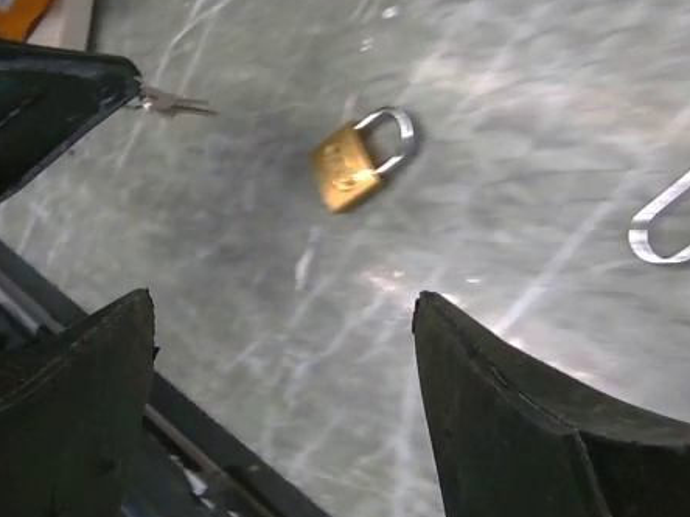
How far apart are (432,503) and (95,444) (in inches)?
8.60

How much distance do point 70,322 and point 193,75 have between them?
23.8 cm

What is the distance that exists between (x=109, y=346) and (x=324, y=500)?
0.809 feet

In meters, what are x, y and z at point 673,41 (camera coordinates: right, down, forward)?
(0.120, -0.080, 0.225)

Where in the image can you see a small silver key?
(176,103)

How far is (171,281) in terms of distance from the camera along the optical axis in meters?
0.406

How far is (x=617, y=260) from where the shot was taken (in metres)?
0.239

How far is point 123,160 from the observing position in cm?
43.8

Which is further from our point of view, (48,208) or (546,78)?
(48,208)

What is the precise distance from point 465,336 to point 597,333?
0.153 metres

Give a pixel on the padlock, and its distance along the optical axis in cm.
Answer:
(358, 160), 29.6 cm

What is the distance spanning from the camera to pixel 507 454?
8.2 centimetres

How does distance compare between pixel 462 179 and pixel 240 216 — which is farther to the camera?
pixel 240 216

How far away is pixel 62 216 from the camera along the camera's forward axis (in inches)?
19.41

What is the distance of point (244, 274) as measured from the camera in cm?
36.2

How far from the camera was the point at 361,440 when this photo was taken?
0.313m

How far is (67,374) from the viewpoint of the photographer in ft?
0.303

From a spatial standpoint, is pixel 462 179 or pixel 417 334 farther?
pixel 462 179

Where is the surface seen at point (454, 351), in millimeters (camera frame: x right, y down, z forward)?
(19, 16, 110)
